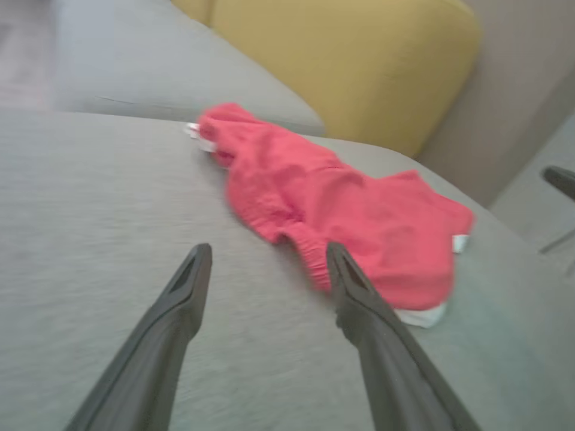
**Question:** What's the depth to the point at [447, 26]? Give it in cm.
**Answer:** Approximately 67.1 cm.

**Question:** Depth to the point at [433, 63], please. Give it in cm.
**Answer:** Around 71.1 cm.

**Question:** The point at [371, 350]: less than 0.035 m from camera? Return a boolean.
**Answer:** False

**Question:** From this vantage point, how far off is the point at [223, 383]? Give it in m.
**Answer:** I'd estimate 0.145 m.

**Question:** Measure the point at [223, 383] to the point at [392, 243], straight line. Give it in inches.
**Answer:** It comes to 6.9 in.

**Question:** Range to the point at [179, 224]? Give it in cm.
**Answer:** I'd estimate 21.2 cm.

